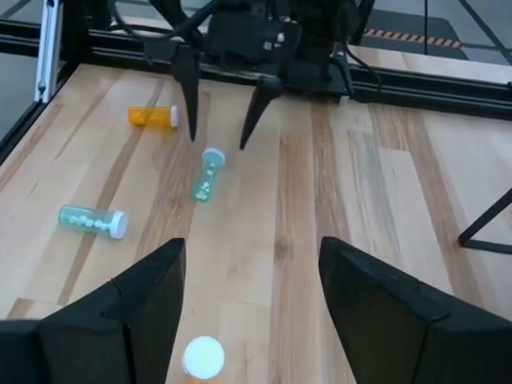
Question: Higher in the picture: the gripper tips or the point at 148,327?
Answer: The gripper tips.

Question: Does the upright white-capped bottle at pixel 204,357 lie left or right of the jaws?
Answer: Left.

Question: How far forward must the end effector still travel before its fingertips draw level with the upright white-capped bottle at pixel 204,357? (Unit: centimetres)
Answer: 7.3 cm.

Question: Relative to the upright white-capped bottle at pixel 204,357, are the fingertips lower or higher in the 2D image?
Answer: Higher.

